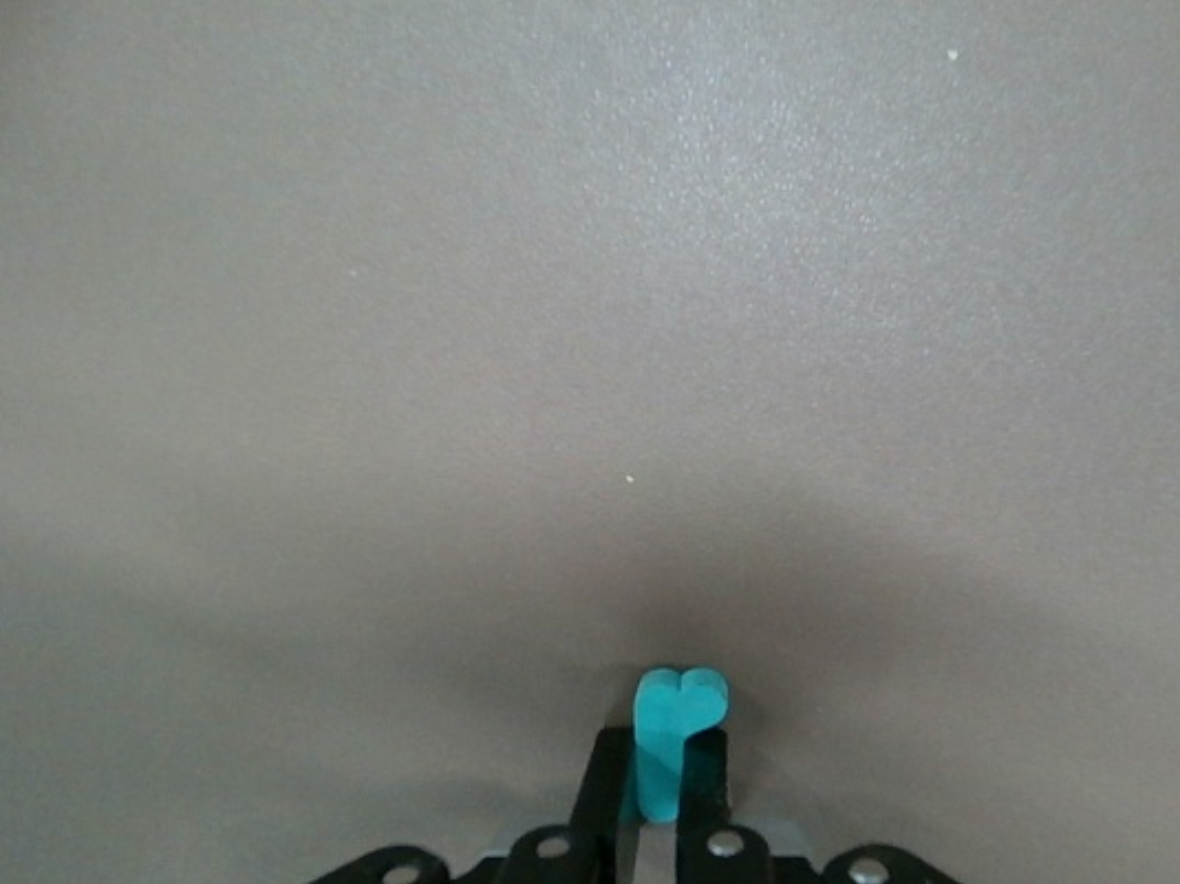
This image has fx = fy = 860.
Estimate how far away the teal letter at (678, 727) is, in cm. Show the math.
Real span ≈ 2.7 cm
Opposite edges: (670, 823), (683, 671)
Span in the image = √((683 - 670)² + (823 - 671)²) = 153 px
Distance from the camera = focal length × real span / span in the image = 860 × 2.7 / 153 = 15.2 cm
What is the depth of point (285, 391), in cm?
15.0
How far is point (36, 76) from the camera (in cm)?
14.5
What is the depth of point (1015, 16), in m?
0.14
